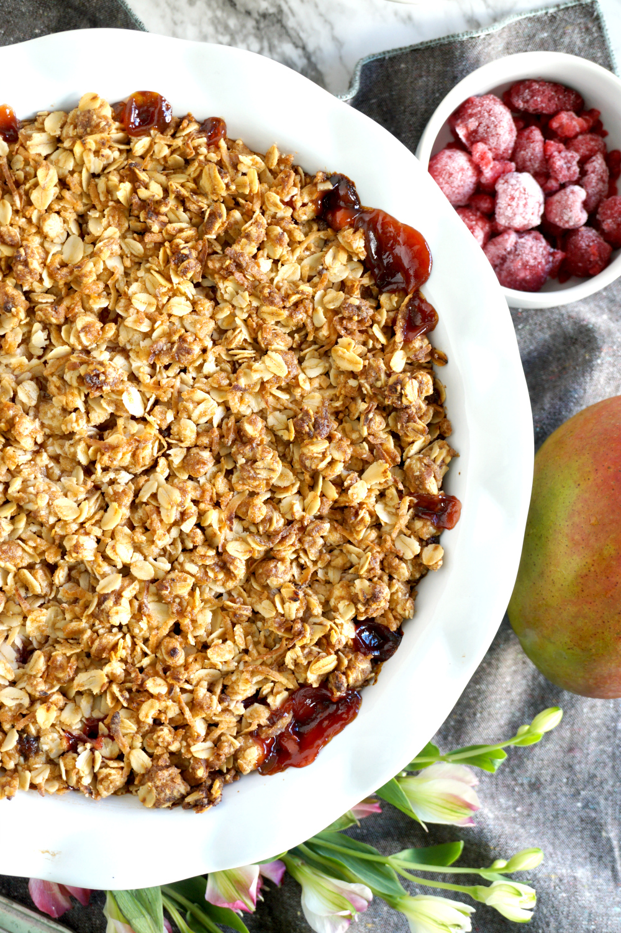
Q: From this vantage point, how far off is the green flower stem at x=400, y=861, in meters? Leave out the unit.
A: 0.40
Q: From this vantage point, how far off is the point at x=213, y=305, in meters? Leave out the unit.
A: 0.34
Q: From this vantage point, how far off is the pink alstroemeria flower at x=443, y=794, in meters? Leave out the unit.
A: 0.39
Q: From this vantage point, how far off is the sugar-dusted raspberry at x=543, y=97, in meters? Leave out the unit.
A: 0.42
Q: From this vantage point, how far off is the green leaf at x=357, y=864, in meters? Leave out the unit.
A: 0.40
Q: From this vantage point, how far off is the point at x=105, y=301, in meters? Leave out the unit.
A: 0.33
